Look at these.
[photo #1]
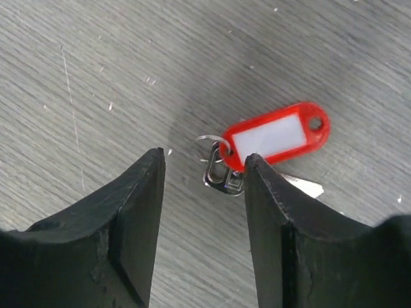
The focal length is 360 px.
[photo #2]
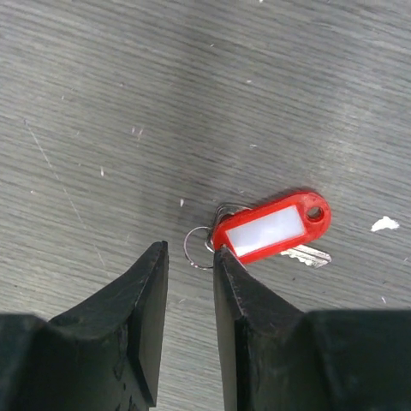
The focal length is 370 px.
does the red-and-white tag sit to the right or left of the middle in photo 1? right
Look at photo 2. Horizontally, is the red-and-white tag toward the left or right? right
